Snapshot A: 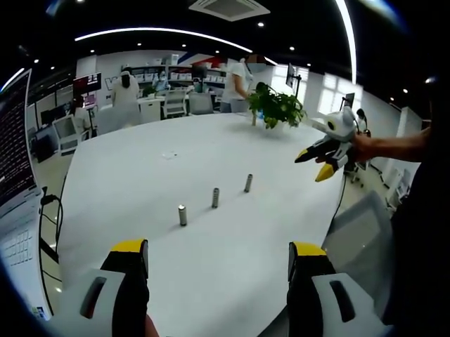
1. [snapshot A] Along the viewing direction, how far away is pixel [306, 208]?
15.3 inches
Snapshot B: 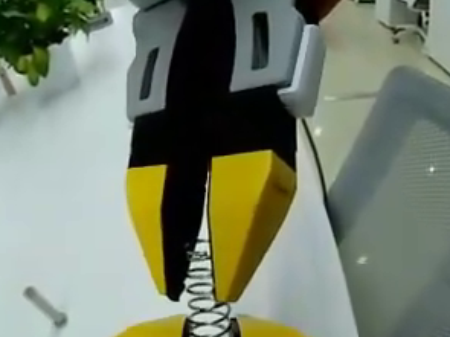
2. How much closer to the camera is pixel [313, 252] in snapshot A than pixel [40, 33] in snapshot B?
19.6 inches
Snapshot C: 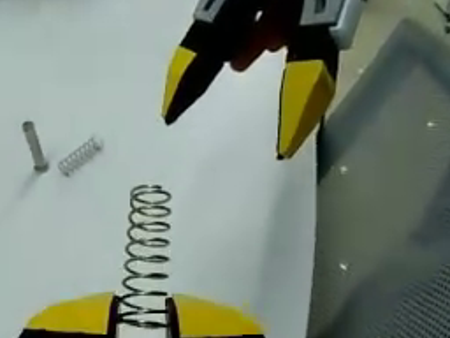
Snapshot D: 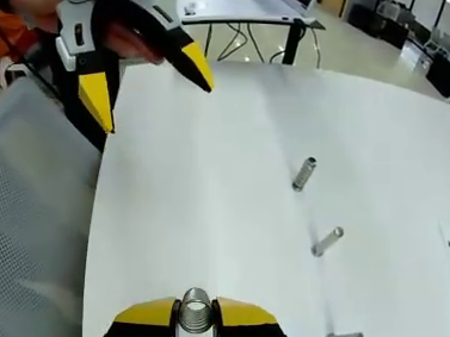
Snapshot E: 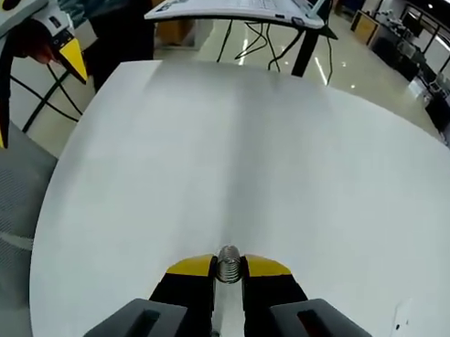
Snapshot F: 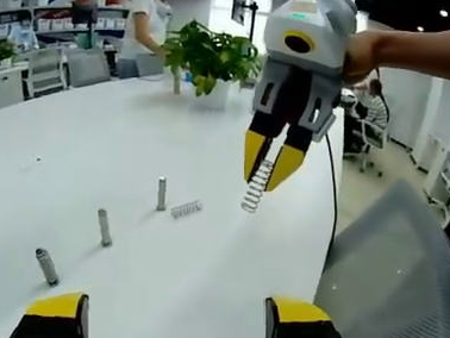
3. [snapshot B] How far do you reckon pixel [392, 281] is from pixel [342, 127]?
63.6 inches
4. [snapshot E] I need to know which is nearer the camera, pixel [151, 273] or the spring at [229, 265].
the spring at [229, 265]
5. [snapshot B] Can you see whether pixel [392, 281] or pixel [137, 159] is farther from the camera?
pixel [392, 281]
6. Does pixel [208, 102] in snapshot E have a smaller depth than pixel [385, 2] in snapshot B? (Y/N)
Y
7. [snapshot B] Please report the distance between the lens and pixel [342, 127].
68.9 inches
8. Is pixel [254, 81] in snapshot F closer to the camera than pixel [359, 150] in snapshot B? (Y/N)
N
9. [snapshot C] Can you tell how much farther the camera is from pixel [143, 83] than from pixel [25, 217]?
6.1 inches
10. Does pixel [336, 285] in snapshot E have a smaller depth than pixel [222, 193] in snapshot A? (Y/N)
Y
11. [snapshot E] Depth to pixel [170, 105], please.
11.3 inches
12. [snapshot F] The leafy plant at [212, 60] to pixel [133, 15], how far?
37.9 inches
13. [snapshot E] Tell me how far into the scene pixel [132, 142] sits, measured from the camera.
9.8 inches
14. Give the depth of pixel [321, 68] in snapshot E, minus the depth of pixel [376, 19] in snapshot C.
-28.0 inches
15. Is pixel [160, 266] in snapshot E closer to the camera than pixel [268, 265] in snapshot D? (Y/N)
Y
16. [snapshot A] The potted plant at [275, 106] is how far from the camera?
29.9 inches
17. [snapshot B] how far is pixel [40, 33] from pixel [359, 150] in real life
26.2 inches
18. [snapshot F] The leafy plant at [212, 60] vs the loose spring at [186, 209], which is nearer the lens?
the loose spring
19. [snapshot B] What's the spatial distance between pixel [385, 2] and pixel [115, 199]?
135.4 inches
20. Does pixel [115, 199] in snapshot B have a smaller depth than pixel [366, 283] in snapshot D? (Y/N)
N
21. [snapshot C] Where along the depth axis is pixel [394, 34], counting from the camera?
12.7 inches
